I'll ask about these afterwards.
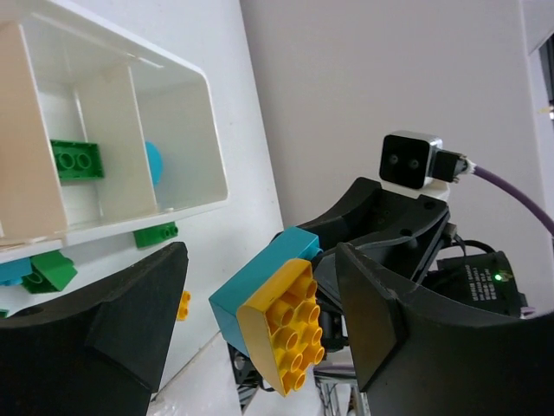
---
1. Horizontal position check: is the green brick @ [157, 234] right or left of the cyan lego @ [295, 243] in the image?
left
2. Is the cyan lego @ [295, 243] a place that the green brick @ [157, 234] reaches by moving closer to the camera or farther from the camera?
closer
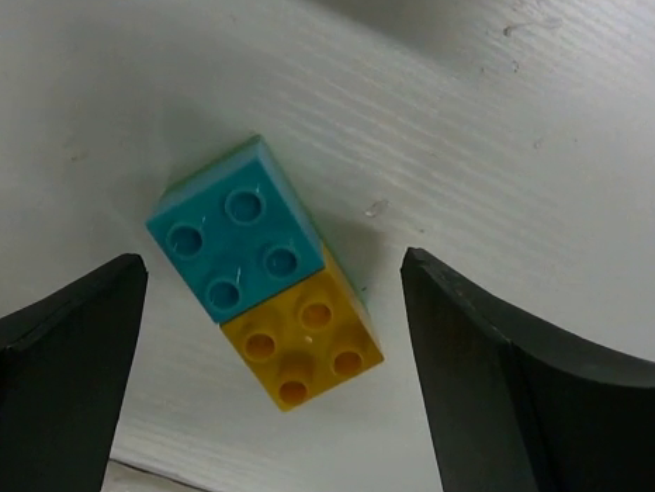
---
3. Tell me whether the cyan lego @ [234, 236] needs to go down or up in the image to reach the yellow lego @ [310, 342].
down
